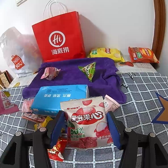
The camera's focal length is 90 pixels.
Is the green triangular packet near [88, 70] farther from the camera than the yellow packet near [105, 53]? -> No.
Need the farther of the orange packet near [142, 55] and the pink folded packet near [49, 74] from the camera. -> The orange packet is further.
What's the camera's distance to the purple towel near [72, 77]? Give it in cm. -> Approximately 36.2 cm.
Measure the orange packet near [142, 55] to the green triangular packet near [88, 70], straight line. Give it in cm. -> Roughly 33.5 cm.
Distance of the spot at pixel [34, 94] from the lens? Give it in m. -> The camera is 0.303 m from the spot at pixel [34, 94].
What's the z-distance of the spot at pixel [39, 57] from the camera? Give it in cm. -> 45.4 cm from the camera.
